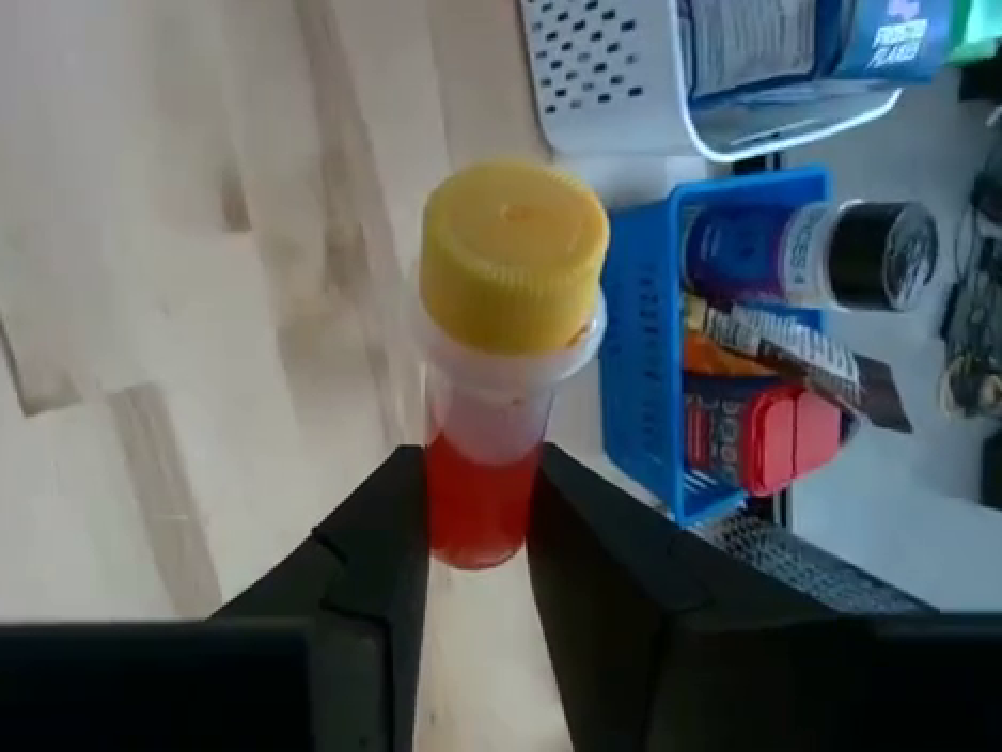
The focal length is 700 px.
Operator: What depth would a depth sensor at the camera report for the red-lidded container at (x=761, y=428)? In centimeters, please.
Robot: about 29.1 cm
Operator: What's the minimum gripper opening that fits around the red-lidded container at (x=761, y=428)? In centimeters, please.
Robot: about 5.0 cm
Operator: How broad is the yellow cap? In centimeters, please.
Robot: about 1.5 cm
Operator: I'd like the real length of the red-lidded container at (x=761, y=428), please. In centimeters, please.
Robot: about 7.2 cm
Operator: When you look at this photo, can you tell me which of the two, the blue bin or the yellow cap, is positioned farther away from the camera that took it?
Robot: the blue bin
